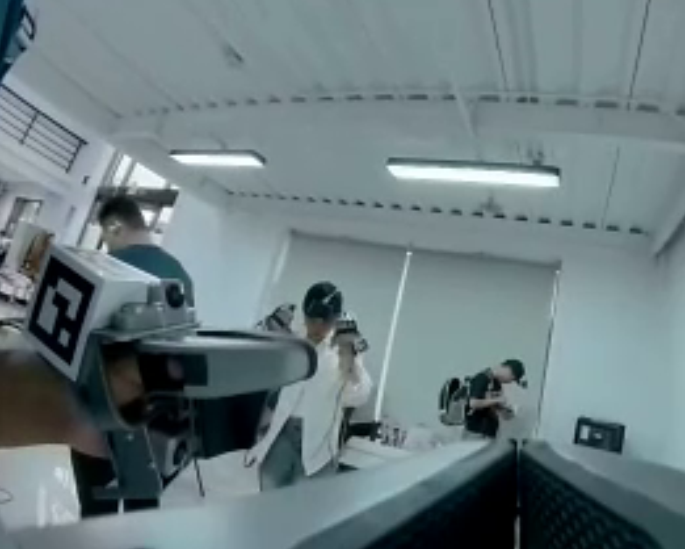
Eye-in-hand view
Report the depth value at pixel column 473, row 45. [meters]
Around 1.773 m.
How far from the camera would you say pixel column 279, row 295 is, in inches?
About 196.6 in from the camera.
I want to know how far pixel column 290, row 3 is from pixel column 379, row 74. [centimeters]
Close to 66.0 cm.
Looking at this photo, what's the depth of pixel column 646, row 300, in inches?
Looks like 113.4 in.
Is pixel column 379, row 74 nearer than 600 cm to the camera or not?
Yep.
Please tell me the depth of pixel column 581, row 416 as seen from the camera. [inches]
Approximately 118.1 in.
